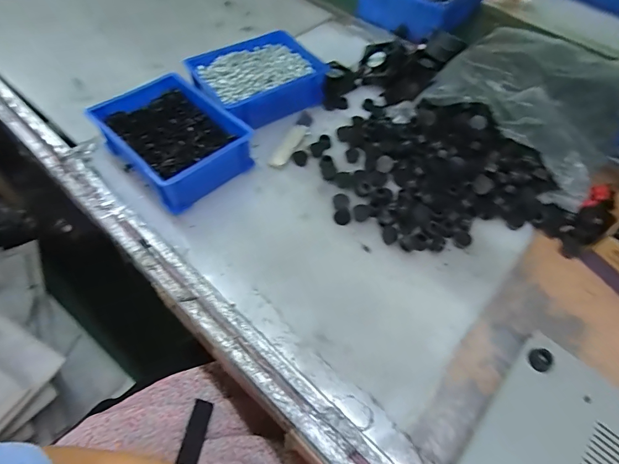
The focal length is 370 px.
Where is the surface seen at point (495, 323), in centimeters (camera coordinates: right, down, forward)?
(22.0, 10.8, 42.9)

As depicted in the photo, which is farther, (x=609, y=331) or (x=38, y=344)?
(x=38, y=344)

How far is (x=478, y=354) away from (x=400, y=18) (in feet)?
2.328

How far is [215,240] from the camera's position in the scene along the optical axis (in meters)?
0.495

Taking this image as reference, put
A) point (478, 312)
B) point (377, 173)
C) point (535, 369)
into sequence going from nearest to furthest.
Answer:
point (535, 369)
point (478, 312)
point (377, 173)

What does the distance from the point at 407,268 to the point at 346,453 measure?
22.2 centimetres

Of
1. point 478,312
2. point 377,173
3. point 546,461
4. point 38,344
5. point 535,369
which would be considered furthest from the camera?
point 38,344

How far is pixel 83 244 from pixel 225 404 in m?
1.049

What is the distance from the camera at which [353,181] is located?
0.554 meters

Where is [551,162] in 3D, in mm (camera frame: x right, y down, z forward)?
(330, -95, 491)

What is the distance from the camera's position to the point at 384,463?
1.148ft

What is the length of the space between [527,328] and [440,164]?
25.5 centimetres

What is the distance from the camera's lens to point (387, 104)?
0.653 m

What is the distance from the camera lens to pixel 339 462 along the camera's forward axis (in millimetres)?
351

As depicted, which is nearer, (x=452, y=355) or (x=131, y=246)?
(x=452, y=355)

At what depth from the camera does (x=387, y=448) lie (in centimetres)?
35.9

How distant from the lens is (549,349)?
1.298ft

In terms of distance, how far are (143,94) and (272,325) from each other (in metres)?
0.399

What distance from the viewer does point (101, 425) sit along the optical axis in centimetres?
42.9

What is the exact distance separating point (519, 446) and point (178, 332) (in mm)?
1430

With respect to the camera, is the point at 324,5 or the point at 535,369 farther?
the point at 324,5

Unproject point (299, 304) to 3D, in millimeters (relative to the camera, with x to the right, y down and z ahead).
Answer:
(-10, 86, 443)

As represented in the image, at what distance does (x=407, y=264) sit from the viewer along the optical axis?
47.8cm
